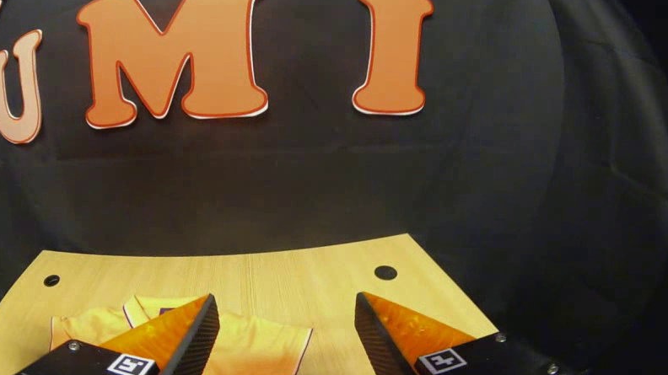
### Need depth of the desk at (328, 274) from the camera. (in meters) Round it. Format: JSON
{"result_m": 0.58}

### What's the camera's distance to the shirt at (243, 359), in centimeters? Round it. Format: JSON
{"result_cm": 33}

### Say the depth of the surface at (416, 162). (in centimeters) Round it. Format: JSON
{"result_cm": 58}

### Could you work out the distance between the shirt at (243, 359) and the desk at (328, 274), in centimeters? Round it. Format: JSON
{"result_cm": 29}

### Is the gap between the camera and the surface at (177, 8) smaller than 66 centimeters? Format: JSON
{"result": true}

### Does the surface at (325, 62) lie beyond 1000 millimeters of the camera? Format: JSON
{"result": false}

